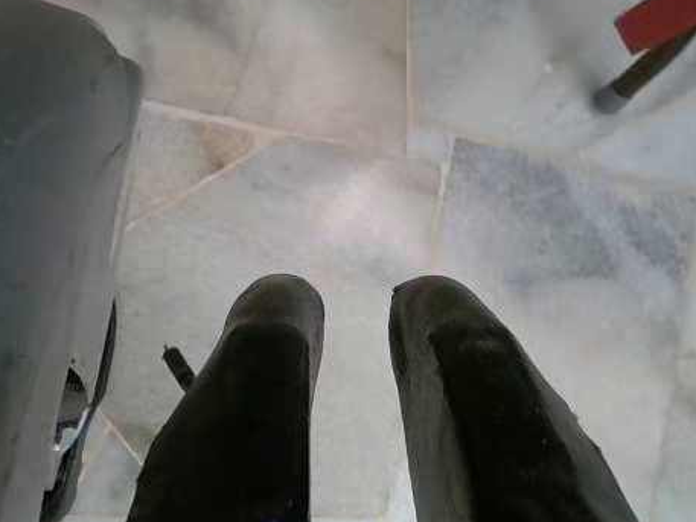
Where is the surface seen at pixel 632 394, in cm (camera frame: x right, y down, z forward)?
(27.0, 12.7, 59.9)

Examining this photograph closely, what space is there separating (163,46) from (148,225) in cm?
14.5

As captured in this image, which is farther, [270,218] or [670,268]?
[670,268]

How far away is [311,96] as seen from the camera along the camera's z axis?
0.52 m

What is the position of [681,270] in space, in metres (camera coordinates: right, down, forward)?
(0.321, 0.009, 0.612)

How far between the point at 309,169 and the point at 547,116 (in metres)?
0.23

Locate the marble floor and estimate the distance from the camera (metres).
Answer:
(555, 253), 0.575 metres

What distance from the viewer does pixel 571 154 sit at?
0.58 metres

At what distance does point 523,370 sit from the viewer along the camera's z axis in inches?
2.69

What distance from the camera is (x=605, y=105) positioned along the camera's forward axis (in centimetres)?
58.3

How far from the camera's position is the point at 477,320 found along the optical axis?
3.03 inches

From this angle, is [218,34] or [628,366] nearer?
[218,34]

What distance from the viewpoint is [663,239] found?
23.83 inches

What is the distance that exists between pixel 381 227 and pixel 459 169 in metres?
0.09

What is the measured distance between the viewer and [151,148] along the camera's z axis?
0.48m

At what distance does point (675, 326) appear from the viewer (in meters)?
0.61

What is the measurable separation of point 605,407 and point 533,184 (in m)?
0.22
